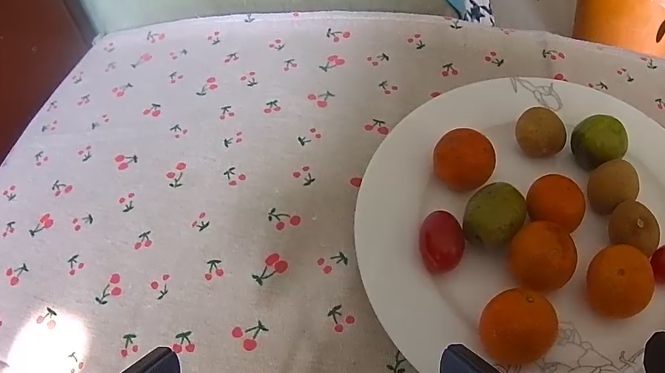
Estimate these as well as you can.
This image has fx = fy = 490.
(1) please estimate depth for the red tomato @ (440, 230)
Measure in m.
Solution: Roughly 0.215 meters
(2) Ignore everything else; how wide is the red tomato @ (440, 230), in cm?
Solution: Roughly 2.1 centimeters
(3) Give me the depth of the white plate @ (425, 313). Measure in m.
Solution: Roughly 0.207 meters
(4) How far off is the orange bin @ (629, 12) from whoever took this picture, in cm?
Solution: Roughly 54.7 centimeters
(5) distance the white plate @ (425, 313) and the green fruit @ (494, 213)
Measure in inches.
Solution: Roughly 2.1 inches
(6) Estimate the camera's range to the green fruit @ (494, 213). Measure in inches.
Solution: Roughly 8.2 inches
